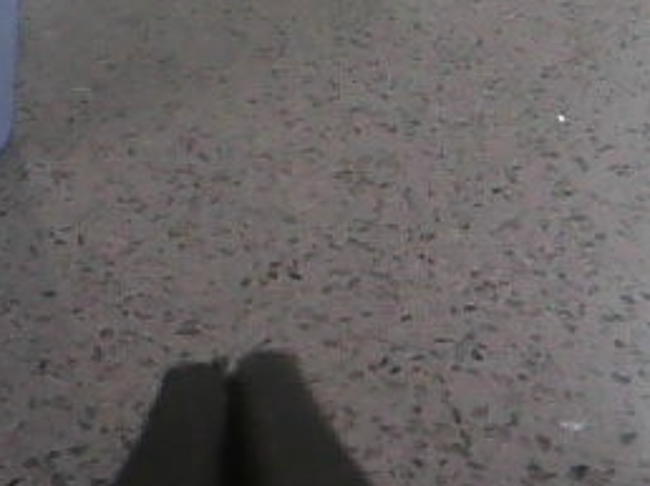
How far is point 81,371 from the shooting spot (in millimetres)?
221

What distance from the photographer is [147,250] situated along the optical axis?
0.250 m

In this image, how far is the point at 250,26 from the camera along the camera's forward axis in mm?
340

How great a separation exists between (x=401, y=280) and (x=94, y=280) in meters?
0.060

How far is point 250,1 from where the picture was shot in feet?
1.163

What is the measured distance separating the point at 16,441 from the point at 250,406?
0.375 feet

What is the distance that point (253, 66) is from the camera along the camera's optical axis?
31.9 cm

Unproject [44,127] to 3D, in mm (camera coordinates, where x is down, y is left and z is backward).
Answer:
(-28, 67, -291)

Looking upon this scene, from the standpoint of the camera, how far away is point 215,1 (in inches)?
13.94

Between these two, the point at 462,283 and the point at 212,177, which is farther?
the point at 212,177

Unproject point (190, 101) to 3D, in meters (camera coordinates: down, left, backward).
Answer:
(-0.035, 0.033, -0.303)

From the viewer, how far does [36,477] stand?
0.200m

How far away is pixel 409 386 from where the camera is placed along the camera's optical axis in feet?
0.722

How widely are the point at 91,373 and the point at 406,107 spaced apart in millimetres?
117

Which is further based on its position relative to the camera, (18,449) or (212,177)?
(212,177)

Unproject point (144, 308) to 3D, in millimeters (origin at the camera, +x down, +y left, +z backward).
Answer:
(12, 34, -235)

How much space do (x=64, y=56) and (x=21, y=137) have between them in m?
0.044

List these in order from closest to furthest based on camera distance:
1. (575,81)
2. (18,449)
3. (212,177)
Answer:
(18,449) → (212,177) → (575,81)

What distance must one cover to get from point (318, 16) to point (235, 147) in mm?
77

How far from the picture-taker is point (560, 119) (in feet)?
0.980

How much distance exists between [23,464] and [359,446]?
55 mm

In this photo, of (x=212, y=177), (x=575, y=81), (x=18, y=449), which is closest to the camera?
(x=18, y=449)
